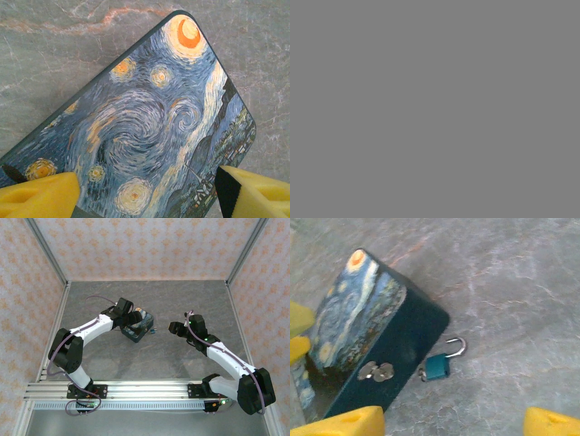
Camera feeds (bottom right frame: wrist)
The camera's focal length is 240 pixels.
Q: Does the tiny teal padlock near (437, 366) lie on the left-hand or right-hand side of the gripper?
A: I'm going with left.
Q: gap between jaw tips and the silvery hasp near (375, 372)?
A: 16.2 centimeters.
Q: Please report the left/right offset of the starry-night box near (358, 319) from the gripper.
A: Approximately 9.7 centimeters left.
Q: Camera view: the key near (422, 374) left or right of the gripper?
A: Hmm, left.
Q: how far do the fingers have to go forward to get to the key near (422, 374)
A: The key near (422, 374): 15.1 centimeters.
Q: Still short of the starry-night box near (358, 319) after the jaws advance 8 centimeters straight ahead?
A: yes
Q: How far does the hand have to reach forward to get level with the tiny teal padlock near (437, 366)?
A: About 14.1 centimeters.
